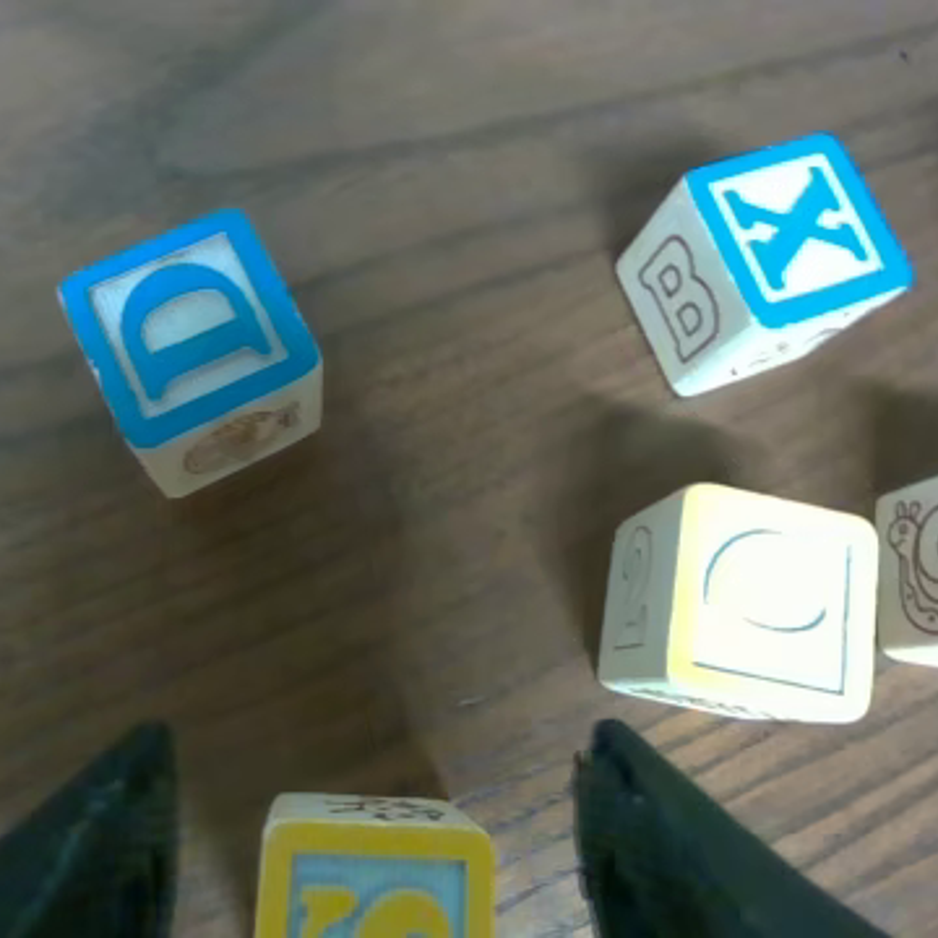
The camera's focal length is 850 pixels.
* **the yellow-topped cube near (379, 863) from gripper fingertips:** 1.9 cm
